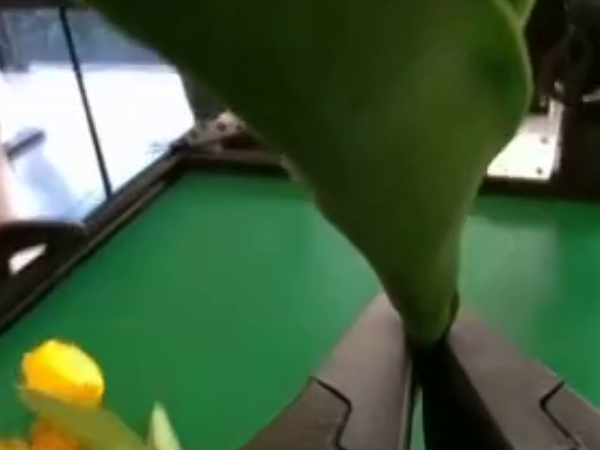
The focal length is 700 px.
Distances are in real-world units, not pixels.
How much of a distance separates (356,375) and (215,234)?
0.481 m

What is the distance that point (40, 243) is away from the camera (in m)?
0.530

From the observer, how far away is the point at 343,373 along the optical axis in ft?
0.247

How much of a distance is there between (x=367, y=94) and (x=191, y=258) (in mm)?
464

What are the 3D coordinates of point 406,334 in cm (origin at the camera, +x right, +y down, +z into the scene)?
(1.3, 1.3, 8.6)

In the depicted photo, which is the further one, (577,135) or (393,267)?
(577,135)

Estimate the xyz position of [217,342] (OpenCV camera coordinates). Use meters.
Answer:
(-0.049, 0.072, 0.435)

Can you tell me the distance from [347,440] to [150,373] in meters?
0.372

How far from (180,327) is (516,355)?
15.34 inches

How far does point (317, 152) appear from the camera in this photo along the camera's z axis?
0.242 ft

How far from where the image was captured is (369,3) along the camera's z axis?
0.066m

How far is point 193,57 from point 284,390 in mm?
344

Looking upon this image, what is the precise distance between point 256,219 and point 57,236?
0.487ft

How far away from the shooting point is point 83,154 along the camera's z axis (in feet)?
9.512

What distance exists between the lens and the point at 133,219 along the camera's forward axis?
1.915ft

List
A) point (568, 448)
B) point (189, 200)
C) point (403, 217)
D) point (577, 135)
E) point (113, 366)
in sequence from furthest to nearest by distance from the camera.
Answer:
point (189, 200), point (577, 135), point (113, 366), point (403, 217), point (568, 448)

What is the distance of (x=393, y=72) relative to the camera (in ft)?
0.231

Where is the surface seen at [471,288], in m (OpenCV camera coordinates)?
(0.113, 0.042, 0.458)

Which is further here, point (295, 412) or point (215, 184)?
point (215, 184)

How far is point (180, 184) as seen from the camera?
2.083ft

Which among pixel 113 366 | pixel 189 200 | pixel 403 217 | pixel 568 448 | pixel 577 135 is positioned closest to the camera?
pixel 568 448

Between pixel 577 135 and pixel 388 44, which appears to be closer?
pixel 388 44

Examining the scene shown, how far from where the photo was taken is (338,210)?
7.8 cm
